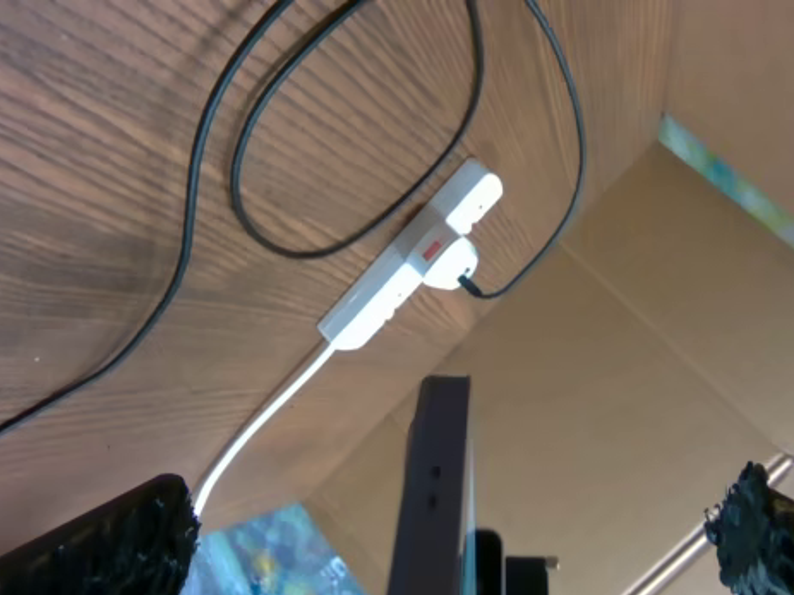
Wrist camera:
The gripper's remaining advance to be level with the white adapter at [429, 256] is 14.2 in.
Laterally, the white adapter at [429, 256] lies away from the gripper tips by 1.3 in to the left.
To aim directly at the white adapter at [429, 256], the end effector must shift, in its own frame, down.
